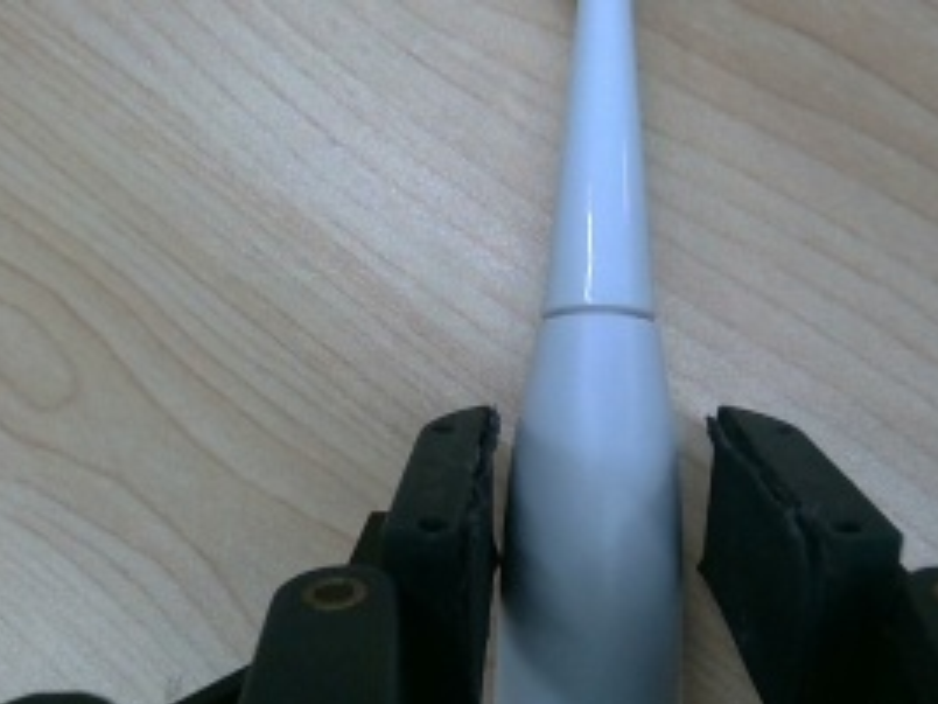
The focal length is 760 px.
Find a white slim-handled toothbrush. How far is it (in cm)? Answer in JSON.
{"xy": [586, 625], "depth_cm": 8.4}
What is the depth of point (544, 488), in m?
0.087
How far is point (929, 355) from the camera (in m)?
0.113
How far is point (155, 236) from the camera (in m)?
0.122
